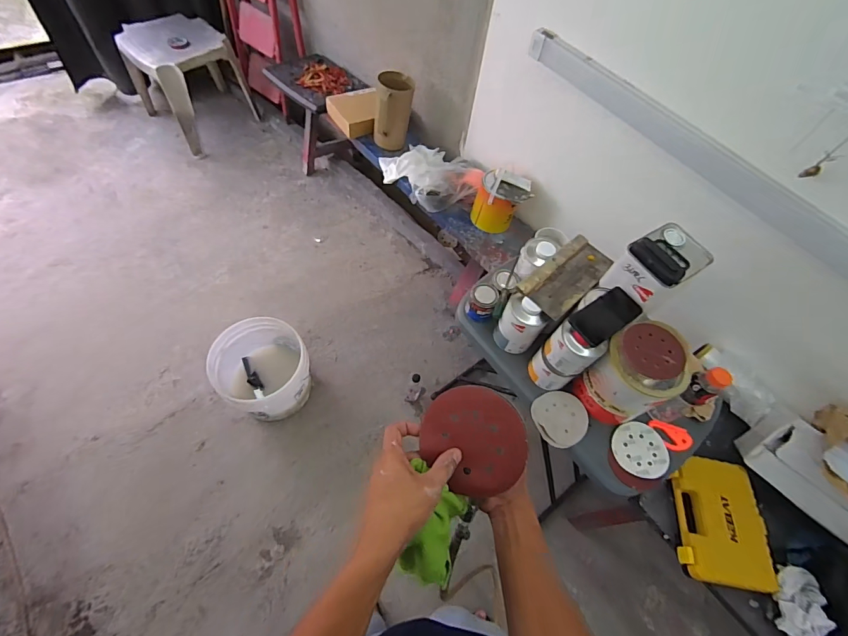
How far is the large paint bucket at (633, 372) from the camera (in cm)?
87.1
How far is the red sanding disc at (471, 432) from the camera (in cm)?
44.5
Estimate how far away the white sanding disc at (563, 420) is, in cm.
91.4
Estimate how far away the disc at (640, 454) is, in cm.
89.3
